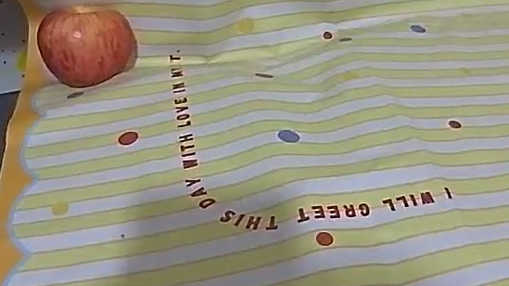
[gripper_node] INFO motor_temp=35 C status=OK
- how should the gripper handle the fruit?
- Grip it gently around its sides with light force so it doesn't bruise or roll away.
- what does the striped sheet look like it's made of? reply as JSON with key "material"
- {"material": "fabric"}
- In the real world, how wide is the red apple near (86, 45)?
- I'd put it at 8.1 cm.
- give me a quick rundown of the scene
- A red apple sits in the top left corner on a slightly wrinkled sheet with yellow and white stripes. The sheet has coloured dots, a scalloped orange border on the left and a curved line of red lettering. Nothing else is clearly resting on it.
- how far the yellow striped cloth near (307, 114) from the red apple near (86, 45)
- Around 18.6 cm, point to point.
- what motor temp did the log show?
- The log showed a motor temp of 35 C.
